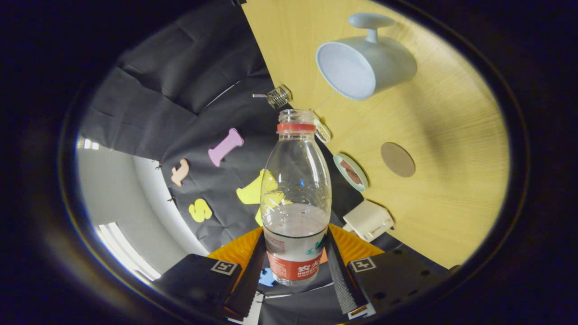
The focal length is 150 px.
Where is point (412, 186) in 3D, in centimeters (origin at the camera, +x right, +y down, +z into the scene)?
(28.8, 6.2, 25.6)

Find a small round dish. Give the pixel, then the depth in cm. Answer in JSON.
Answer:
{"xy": [351, 172], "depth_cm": 54.3}

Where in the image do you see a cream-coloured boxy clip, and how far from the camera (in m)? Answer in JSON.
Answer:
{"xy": [368, 220], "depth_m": 0.495}

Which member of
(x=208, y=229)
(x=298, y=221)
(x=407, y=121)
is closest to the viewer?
(x=298, y=221)

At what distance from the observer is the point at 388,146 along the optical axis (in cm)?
26.5

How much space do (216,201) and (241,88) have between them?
886 millimetres

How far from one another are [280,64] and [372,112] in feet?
1.20

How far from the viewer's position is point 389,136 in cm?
24.2

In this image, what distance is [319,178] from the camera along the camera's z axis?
10.4 centimetres

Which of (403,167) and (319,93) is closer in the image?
(403,167)

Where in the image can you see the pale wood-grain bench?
(451, 136)

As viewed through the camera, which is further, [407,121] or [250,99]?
[250,99]

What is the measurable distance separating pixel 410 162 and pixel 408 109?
13.4 cm

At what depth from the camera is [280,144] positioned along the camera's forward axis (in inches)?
4.34

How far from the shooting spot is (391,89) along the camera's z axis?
15.3 cm

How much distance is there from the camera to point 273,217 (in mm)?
103

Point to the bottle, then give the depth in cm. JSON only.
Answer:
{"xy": [295, 198], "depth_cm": 10.1}

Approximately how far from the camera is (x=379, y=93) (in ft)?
0.60

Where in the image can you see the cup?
(363, 68)

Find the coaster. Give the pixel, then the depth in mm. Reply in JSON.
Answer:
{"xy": [398, 159], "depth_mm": 258}

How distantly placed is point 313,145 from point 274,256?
11.8 cm

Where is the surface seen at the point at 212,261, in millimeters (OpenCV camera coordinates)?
(-53, 73, 61)

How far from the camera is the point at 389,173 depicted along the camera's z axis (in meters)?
0.33
